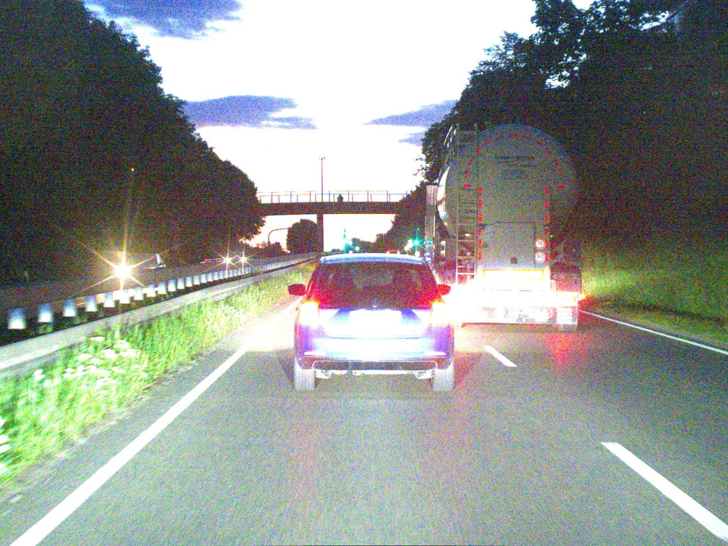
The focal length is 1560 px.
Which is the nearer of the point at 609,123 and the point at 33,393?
the point at 33,393

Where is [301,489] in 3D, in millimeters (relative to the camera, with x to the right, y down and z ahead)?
(-392, 1358, 9844)

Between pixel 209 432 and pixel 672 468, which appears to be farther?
pixel 209 432

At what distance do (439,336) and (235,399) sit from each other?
2.14 metres

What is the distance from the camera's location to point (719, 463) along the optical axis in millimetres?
11249

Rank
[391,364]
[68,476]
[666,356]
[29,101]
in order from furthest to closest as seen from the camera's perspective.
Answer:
[29,101], [666,356], [391,364], [68,476]

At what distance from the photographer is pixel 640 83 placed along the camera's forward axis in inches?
2398

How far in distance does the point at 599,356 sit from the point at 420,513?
44.2 ft

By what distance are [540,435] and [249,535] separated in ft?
16.2

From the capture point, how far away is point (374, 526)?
865cm

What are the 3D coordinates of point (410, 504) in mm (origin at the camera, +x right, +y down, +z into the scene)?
(280, 1380, 9347)

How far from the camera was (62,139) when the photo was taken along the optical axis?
68321mm

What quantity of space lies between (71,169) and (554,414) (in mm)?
62827

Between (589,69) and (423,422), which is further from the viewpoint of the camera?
(589,69)

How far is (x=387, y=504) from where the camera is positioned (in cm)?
938

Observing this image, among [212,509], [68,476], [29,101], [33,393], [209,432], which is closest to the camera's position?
[212,509]

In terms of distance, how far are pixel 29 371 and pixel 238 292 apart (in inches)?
750

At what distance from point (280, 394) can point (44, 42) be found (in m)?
45.4

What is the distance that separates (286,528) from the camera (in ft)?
28.1

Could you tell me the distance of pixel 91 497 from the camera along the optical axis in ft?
31.2

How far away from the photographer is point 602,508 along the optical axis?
365 inches

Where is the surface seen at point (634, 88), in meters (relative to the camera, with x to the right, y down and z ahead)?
(10.46, -7.12, 60.38)

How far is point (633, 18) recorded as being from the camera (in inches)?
2467
